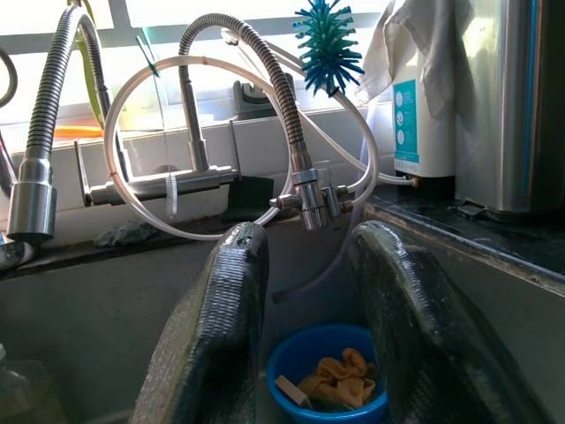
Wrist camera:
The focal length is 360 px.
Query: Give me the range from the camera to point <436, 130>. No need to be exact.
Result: 0.41 m
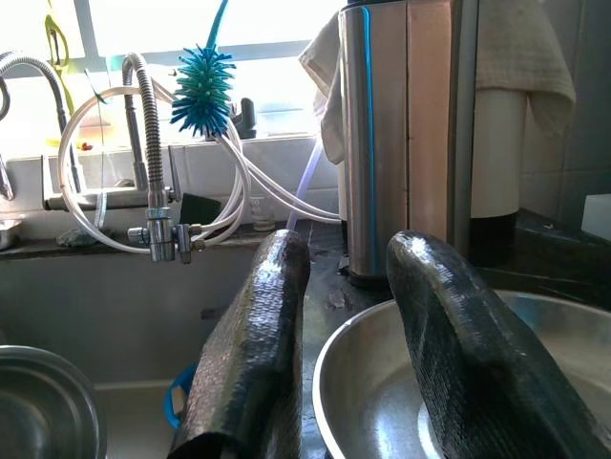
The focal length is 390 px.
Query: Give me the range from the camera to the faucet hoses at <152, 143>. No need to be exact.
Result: 0.37 m
